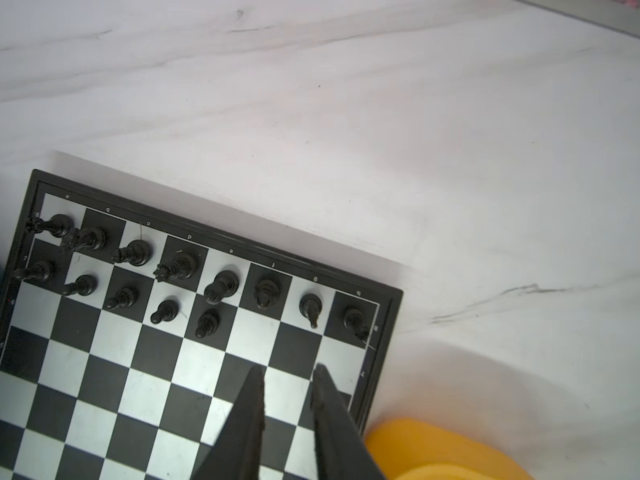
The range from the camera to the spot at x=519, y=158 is 9.9 in.
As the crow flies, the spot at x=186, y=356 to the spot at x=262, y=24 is 10.8 in.
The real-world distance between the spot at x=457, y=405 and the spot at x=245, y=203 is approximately 9.7 in.
